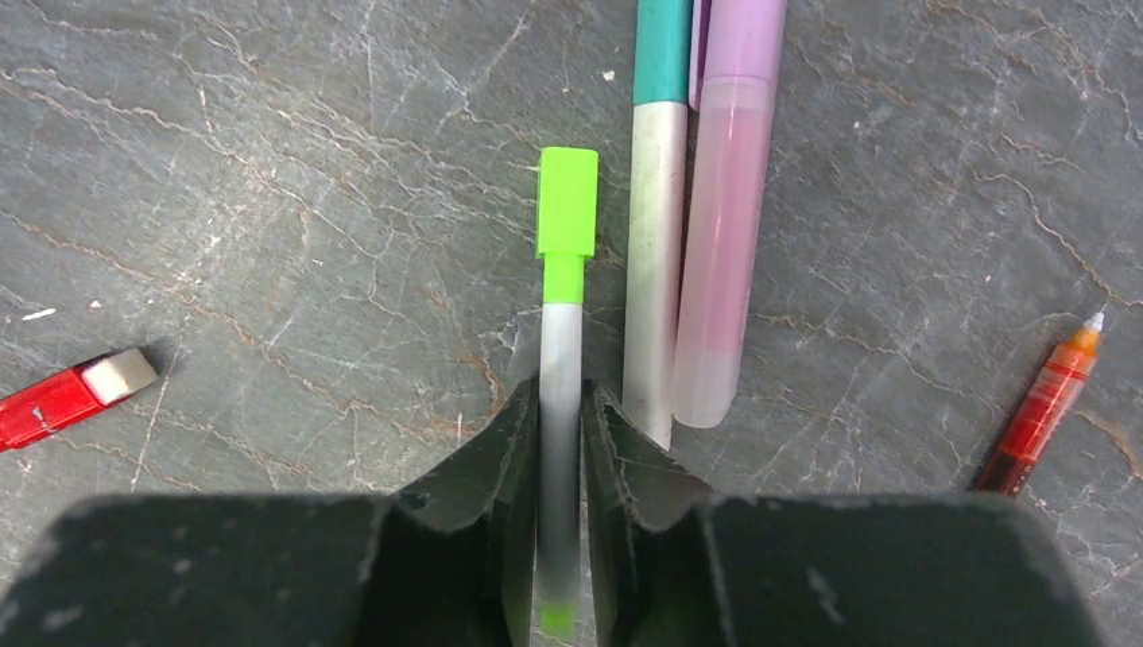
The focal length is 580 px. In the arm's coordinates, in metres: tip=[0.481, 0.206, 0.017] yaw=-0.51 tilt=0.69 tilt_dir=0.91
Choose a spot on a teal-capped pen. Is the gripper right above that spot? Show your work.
Teal-capped pen: pixel (653, 124)
Spot straight below the gripper: (562, 390)
Error right in the image: about 0.020 m
Error up in the image: about 0.065 m
Image right, in the arm's axes = (cos(yaw), sin(yaw)) = (cos(-0.51), sin(-0.51)) = (0.873, -0.488)
Image up, in the arm's axes = (-sin(yaw), cos(yaw)) = (0.488, 0.873)
Move = error right * image right + error up * image up = 0.020 * (0.873, -0.488) + 0.065 * (0.488, 0.873) = (0.049, 0.047) m
New position = tip + move = (0.481, 0.206) + (0.049, 0.047) = (0.530, 0.253) m
Distance to move = sqrt(0.049^2 + 0.047^2) = 0.068 m
Lined up (within 0.02 m)? 0.068 >= 0.02, so no
